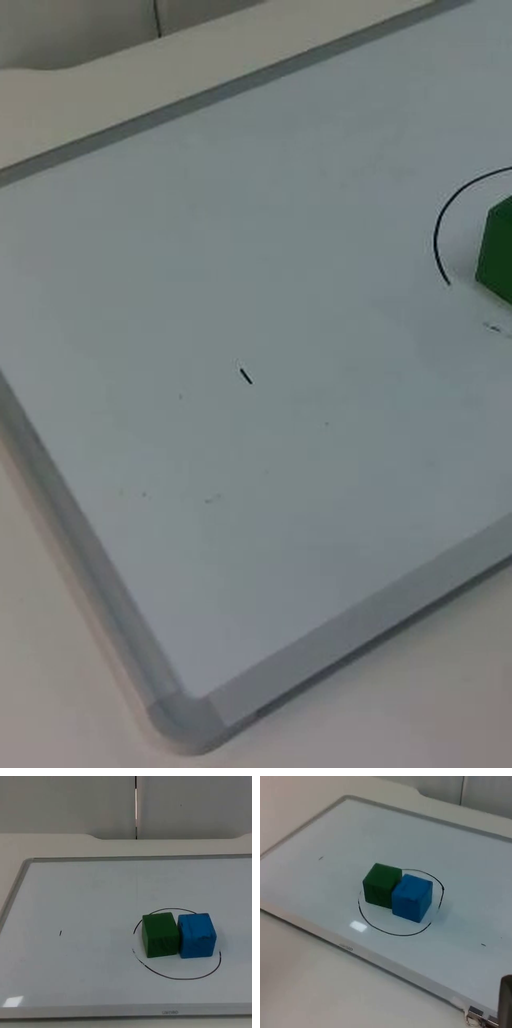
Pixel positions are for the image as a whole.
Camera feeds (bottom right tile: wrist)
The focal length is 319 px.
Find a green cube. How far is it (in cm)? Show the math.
Pixel: (382, 884)
Edge pixels: (374, 904), (387, 866)
Span in pixels = √((387 - 374)² + (904 - 866)²) = 40 px
True span ≈ 6.5 cm
Depth = focal length · true span / span in pixels = 319 · 6.5 / 40 = 51.8 cm
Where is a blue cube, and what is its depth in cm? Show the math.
Pixel: (412, 897)
Edge pixels: (405, 918), (417, 877)
Span in pixels = √((417 - 405)² + (918 - 877)²) = 43 px
True span ≈ 6.7 cm
Depth = focal length · true span / span in pixels = 319 · 6.7 / 43 = 49.7 cm
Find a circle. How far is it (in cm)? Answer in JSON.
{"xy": [390, 930], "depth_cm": 49.0}
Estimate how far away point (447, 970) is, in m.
0.439
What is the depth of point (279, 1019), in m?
0.402
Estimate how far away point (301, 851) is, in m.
0.641
